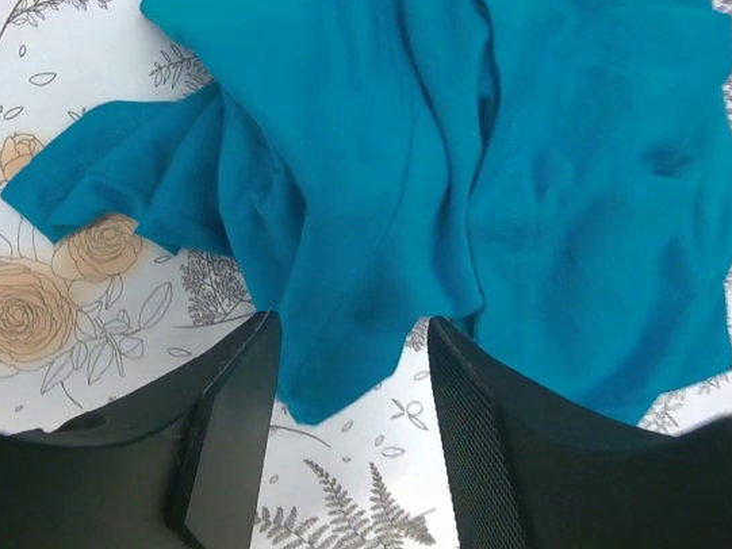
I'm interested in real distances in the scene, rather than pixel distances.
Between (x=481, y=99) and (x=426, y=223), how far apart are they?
38 millimetres

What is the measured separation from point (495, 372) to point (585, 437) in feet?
0.107

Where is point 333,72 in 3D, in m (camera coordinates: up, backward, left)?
(0.056, -0.144, 0.009)

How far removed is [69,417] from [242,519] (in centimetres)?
13.0

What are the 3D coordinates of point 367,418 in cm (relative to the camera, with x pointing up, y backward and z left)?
(-6.0, -22.5, -0.1)

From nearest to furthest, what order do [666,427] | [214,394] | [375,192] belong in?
1. [214,394]
2. [375,192]
3. [666,427]

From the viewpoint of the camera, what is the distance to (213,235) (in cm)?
18.6

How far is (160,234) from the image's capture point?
7.15 inches

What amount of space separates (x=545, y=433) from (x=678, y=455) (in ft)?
0.103

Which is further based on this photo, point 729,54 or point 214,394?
point 729,54

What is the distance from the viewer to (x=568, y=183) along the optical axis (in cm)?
15.4

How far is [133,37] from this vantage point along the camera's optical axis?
188 millimetres

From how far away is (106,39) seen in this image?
0.187m

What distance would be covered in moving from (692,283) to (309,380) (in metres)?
0.143

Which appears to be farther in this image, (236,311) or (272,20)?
(236,311)

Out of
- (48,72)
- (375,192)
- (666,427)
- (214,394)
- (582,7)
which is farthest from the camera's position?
(666,427)

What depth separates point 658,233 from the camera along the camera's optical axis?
0.169 m

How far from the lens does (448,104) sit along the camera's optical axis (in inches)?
5.73

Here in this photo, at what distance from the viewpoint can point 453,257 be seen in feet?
0.541

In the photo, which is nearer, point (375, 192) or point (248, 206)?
point (375, 192)

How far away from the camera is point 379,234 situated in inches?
5.69

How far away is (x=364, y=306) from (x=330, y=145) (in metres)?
0.052

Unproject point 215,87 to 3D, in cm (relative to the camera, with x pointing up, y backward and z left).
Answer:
(6.6, -18.4, 5.3)
